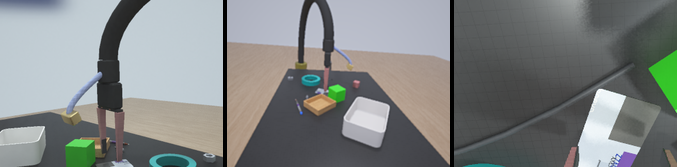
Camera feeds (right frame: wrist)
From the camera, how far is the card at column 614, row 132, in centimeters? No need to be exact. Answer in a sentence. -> From where the picture was taken, the card at column 614, row 132 is about 16 centimeters away.
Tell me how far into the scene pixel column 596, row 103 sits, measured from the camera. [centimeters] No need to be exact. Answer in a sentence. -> The depth of pixel column 596, row 103 is 15 centimeters.
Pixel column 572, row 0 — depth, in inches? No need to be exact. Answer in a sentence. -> Relative to the camera, pixel column 572, row 0 sits at a depth of 5 inches.
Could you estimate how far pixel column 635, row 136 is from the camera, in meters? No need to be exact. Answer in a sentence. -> Pixel column 635, row 136 lies at roughly 0.16 meters from the camera.
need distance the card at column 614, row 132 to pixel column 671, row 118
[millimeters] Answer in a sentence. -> The distance from the card at column 614, row 132 to pixel column 671, row 118 is 49 millimeters.
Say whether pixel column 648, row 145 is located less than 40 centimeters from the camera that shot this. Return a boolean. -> True
